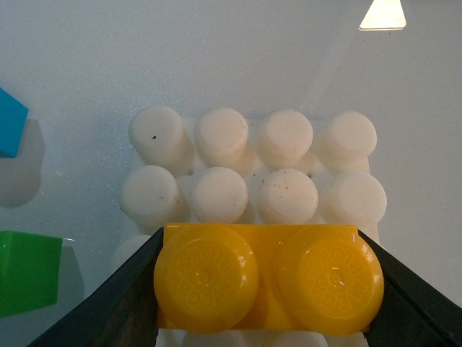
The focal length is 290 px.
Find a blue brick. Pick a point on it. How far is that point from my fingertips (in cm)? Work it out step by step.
Where the fingertips would meet: at (255, 238), depth ≈ 10.2 cm
Blue brick: at (11, 123), depth ≈ 15.2 cm
Forward = object depth − fingertip depth = 15.2 − 10.2 = 5.0 cm
Right of the fingertips ≈ -12.6 cm
Down from the fingertips ≈ -5.0 cm
Total distance = √(forward² + right² + down²) = √(5.0² + (-12.6)² + (-5.0)²) = 14.4 cm
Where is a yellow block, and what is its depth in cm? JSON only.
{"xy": [268, 278], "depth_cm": 8.0}
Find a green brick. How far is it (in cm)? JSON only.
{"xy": [27, 270], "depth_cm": 11.4}
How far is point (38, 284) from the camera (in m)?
0.121
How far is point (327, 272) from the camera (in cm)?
6.9
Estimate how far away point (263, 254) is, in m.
0.082
